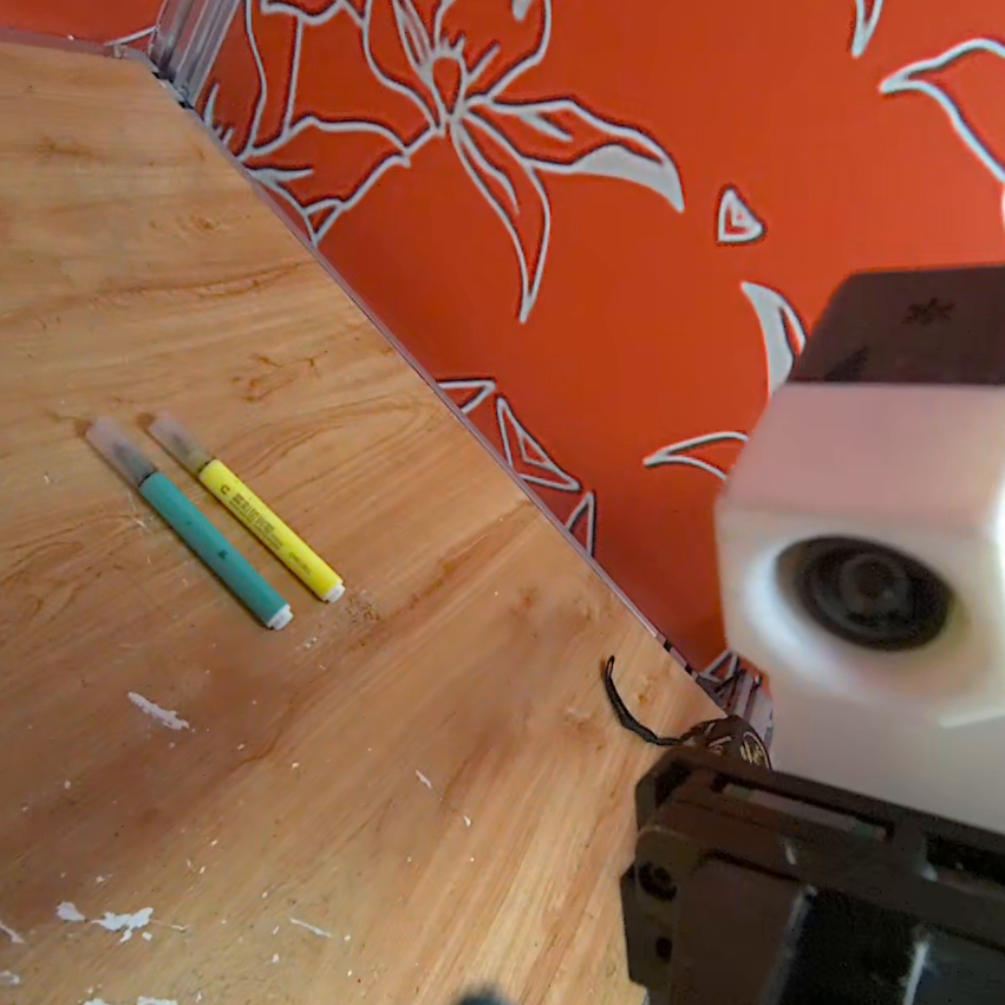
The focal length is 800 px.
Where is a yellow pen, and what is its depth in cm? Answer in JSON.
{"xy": [217, 477], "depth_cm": 45.0}
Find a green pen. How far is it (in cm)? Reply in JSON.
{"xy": [123, 452], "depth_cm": 42.2}
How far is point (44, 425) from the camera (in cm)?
40.4
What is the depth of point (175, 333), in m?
0.503
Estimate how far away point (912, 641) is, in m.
0.089
